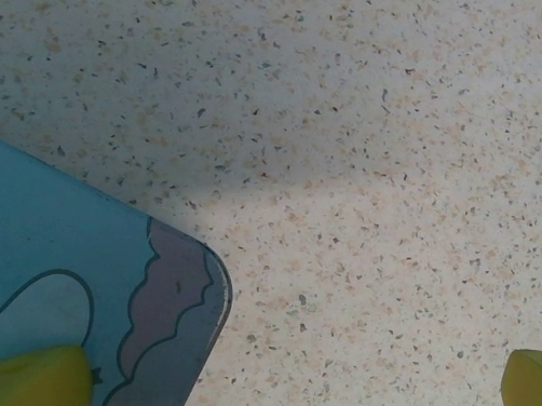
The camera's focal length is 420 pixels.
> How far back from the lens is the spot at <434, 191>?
Approximately 19.7 cm.
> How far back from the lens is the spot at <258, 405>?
Approximately 17.1 cm.
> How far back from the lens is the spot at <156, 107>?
Approximately 18.2 cm.
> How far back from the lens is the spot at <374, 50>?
Approximately 20.2 cm.
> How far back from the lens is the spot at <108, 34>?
Approximately 18.3 cm.
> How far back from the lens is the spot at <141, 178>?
Approximately 17.7 cm.
